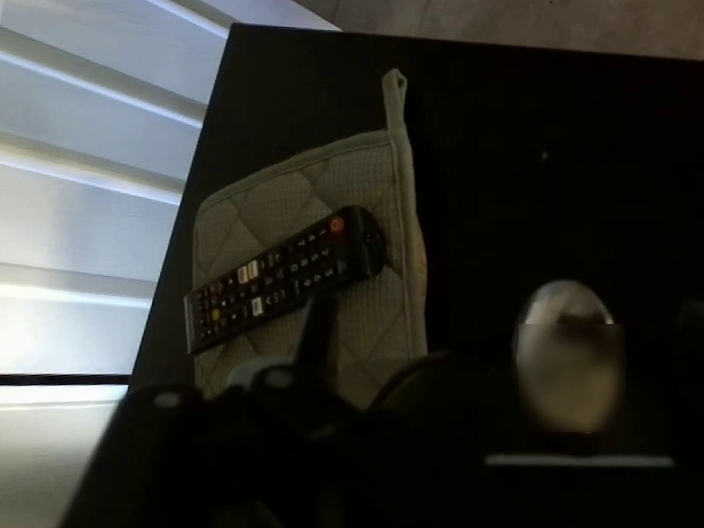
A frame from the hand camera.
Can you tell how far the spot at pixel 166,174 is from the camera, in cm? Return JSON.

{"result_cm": 111.0}

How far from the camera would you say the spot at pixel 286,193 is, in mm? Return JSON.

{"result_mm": 416}

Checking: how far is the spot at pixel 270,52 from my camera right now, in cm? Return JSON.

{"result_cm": 48.4}

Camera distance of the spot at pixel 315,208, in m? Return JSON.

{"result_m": 0.396}

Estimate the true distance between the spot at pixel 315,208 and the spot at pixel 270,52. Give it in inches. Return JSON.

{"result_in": 6.3}

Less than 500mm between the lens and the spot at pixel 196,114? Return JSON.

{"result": false}

